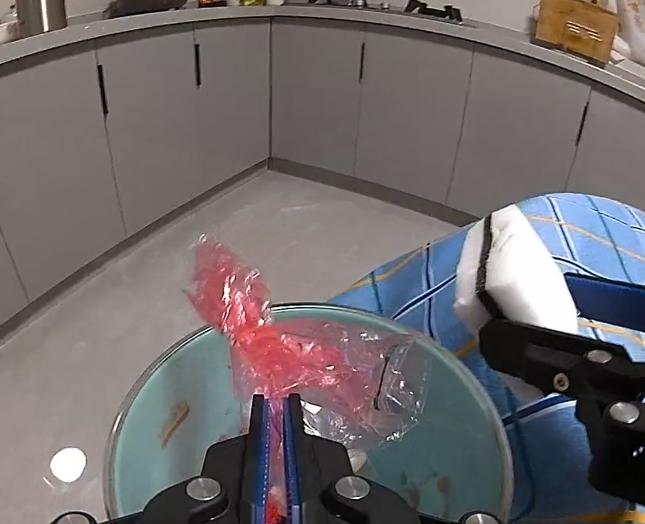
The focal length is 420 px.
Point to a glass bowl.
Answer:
[143, 402]

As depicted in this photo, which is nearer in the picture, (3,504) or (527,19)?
(3,504)

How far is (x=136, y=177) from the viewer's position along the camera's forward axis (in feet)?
3.962

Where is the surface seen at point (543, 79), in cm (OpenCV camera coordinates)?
(75.7, -62.6, 117.7)

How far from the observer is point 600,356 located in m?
0.091

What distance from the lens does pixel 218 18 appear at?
124.3cm

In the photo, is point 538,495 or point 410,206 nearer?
point 538,495

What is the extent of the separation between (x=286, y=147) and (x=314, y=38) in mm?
519

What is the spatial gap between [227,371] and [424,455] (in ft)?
0.489

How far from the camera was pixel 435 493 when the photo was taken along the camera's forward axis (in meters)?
0.234

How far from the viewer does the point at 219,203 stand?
1639 millimetres

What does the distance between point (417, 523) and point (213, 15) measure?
4.933 feet

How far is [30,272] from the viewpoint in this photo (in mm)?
938

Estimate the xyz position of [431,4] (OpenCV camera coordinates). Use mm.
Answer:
(548, -1224, 1665)

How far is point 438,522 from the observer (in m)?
0.071

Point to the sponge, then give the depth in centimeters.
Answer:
(509,280), 12.8 centimeters

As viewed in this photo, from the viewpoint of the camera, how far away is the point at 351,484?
7.7 centimetres

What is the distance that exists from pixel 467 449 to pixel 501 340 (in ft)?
0.441

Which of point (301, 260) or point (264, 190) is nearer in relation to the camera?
point (301, 260)
